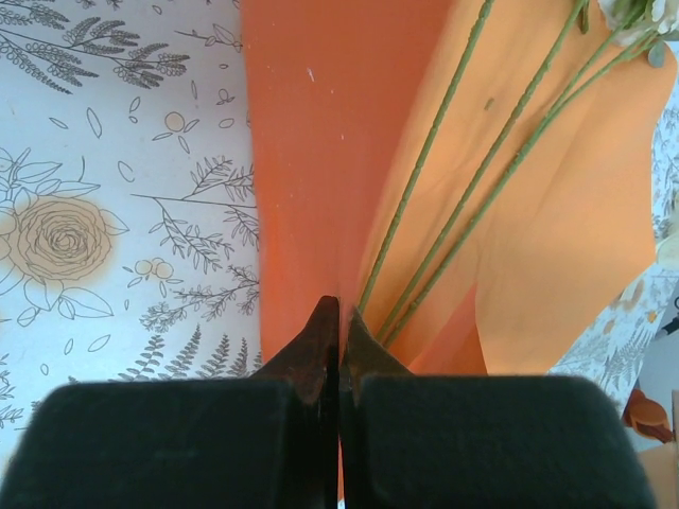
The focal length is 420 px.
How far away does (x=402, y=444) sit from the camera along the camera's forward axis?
3.1cm

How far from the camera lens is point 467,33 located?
272mm

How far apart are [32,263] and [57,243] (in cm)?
1.4

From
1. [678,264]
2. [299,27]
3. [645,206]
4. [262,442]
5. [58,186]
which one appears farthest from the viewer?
[678,264]

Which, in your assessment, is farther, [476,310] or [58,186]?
[476,310]

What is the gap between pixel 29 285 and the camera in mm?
193

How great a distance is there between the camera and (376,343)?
10.1cm

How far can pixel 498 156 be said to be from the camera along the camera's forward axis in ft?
1.066

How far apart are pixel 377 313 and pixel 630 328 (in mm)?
441

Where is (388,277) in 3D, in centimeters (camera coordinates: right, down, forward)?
(4.0, 1.6, 30.9)

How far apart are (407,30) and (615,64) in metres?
0.233

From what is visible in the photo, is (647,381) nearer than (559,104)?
No

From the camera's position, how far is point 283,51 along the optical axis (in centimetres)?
21.4

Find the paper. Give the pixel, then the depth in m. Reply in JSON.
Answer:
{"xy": [319, 159], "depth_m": 0.236}

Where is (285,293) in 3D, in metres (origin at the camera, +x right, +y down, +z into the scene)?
(-0.030, 0.023, 0.253)

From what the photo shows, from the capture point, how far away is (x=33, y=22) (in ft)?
0.550

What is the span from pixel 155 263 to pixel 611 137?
16.41 inches

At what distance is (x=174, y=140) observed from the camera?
8.14 inches
